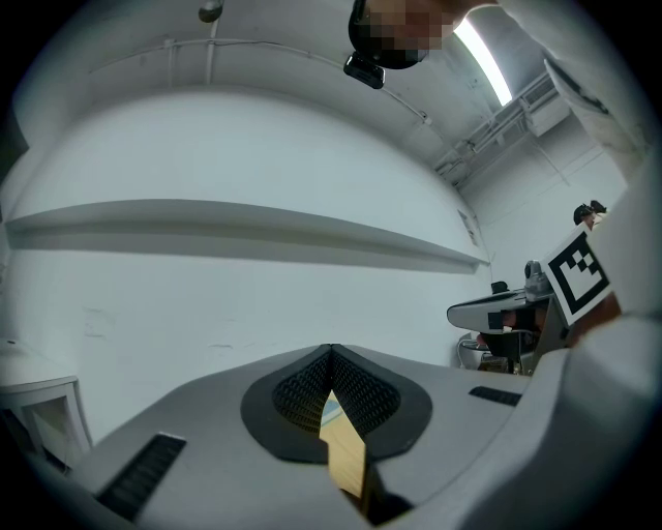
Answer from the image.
Question: what depth is the point at x=352, y=278 at
[mm]
Answer: 768mm.

Question: What's the z-distance of the point at x=454, y=175 from the camera? [mm]
Answer: 2326mm.

Question: Is the point at x=457, y=284 set back farther from the camera than the point at x=238, y=354?
Answer: Yes.

Question: What's the depth to the point at x=286, y=162? [mm]
Answer: 647mm.

Question: I'd like the distance from the camera to the point at x=226, y=200. [mm]
Answer: 482mm.

Question: For this image, determine the depth of the point at x=187, y=283. [mm]
Answer: 467mm.

Question: What is the Euclidean distance between the point at x=187, y=283 and the point at x=457, y=284? [mm]
Answer: 1940mm.

Question: Taking depth into account, what's the distance between the point at x=454, y=175 and the point at x=352, y=278? [mm]
Answer: 3317mm.

